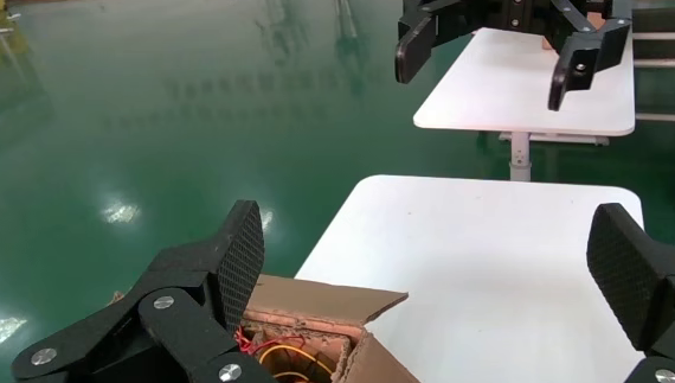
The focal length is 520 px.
### the depth at point (x=291, y=321) (inches)? Reply in plain English.
17.4 in.

### Which of point (x=657, y=357) and point (x=585, y=369) is at the greater distance from the camera? Reply in plain English.
Point (x=585, y=369), by depth.

### what depth is point (x=264, y=350) at
I need it in inches. Reply in plain English.
Estimated at 17.3 in.

